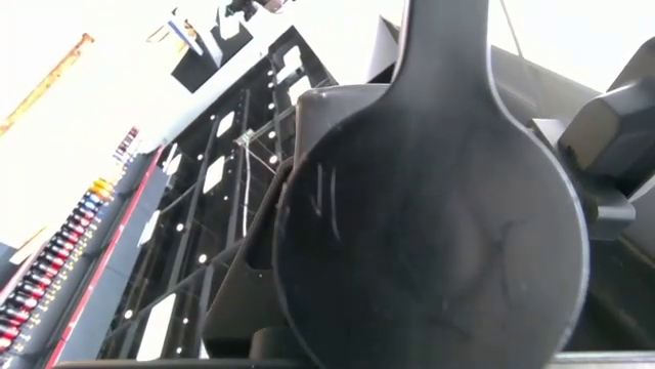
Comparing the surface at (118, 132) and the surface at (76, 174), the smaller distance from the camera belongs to the surface at (76, 174).
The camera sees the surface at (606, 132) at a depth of 18.7 centimetres.
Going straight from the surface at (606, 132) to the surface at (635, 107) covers 1.7 centimetres.
